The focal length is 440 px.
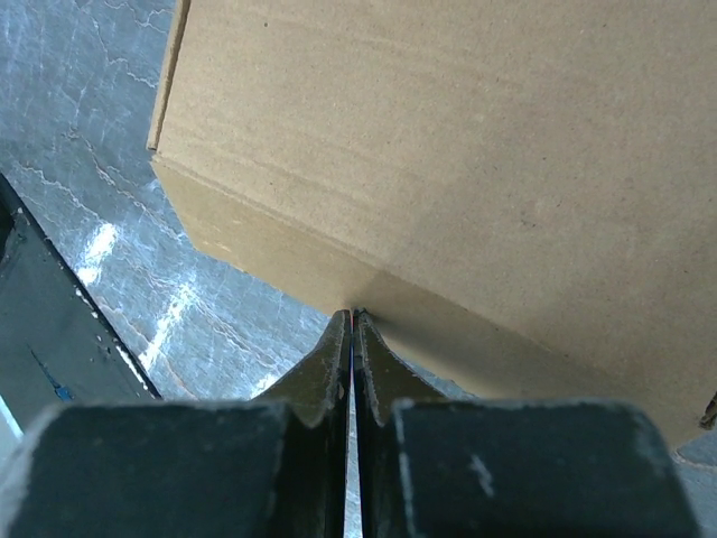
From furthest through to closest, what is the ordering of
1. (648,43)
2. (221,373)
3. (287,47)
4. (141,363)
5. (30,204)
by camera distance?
1. (30,204)
2. (141,363)
3. (221,373)
4. (287,47)
5. (648,43)

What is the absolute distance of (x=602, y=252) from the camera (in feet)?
0.310

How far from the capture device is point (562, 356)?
10.1cm

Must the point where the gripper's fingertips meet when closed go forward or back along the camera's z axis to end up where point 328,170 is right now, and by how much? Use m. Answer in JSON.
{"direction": "back", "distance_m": 0.030}

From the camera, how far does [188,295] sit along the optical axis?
220 mm

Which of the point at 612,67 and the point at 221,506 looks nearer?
the point at 221,506

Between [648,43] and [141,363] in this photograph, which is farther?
[141,363]

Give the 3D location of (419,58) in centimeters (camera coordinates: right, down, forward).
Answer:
(1.5, -5.2, 10.7)

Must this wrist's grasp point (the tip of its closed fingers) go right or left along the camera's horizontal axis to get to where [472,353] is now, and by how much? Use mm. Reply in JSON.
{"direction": "right", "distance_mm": 35}

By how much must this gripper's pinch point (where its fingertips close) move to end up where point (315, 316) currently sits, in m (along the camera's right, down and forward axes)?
(-0.015, 0.002, 0.039)

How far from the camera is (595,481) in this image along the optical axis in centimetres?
3.1

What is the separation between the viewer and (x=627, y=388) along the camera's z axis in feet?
0.310

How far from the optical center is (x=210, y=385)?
21.8cm

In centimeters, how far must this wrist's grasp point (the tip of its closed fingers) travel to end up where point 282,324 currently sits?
5.6

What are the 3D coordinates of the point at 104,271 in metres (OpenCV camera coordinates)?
(-0.144, 0.001, 0.248)

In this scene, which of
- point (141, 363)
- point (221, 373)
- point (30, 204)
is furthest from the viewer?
point (30, 204)

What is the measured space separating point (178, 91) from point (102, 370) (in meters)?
0.186

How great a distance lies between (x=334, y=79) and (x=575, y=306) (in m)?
0.083

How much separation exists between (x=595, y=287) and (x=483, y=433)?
77 millimetres

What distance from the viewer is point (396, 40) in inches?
4.28

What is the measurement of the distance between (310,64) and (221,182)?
44mm

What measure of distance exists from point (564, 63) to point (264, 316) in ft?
0.499

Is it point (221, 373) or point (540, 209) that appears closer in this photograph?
point (540, 209)

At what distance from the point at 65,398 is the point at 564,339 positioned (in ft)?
0.946

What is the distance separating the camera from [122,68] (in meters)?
0.230

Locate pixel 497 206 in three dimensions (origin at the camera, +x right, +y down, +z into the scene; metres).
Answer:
(0.033, -0.015, 0.102)

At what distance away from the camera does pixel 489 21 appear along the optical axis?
0.326ft
